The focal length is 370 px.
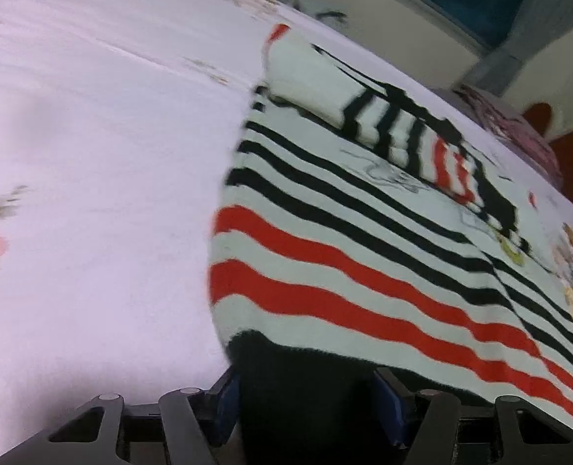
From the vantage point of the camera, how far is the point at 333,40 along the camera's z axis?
580 mm

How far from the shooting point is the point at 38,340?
11.1 cm

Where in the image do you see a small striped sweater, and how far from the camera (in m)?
(361,252), 0.225 m

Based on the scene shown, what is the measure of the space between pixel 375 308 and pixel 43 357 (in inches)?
6.54

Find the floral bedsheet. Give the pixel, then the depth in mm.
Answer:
(64,167), 166 mm

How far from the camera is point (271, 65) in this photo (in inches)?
14.01

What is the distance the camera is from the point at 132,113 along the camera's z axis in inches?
8.49

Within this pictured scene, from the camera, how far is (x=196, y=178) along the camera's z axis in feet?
0.665

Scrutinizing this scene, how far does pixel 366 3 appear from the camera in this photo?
1.690 metres

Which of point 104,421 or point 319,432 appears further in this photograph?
point 319,432

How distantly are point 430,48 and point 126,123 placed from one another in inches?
82.44

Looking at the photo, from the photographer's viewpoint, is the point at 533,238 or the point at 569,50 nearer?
the point at 533,238

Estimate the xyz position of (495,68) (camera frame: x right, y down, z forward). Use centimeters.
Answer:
(117.3, -100.3, 174.7)

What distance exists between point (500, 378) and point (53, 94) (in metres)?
0.358

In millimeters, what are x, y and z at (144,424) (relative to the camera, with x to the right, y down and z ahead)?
(-39, 49, 82)

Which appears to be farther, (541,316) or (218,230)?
(541,316)

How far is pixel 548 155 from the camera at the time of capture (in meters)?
1.226

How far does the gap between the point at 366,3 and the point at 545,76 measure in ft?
3.834

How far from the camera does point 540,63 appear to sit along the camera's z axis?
1.677 m
